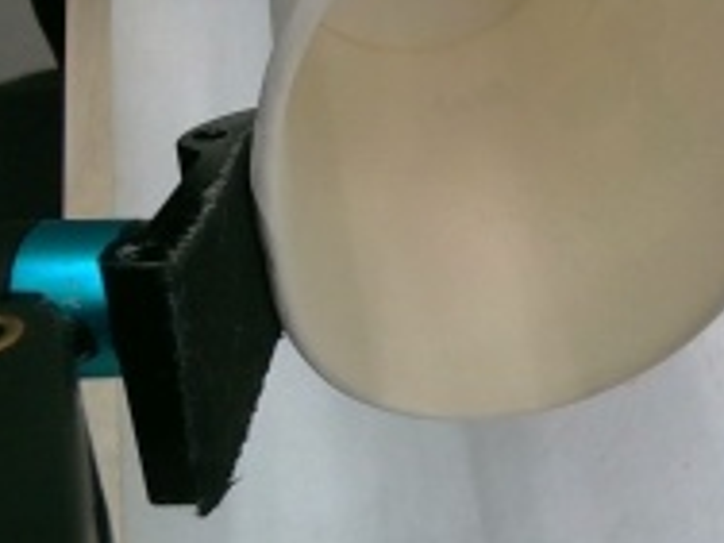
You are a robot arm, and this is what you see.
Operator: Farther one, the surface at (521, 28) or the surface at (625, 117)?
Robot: The surface at (521, 28).
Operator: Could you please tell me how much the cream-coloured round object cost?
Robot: I'm sorry, but I can't tell its price from the photo.
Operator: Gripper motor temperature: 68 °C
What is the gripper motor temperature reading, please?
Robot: It is 68 °C.
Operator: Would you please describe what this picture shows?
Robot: A black gripper pad with a teal metallic part behind it is beside the rim of a cream, cup-like object, above a whitish surface.
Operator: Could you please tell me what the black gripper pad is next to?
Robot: The black gripper pad is next to the rim of a cream-coloured, cup-like object.
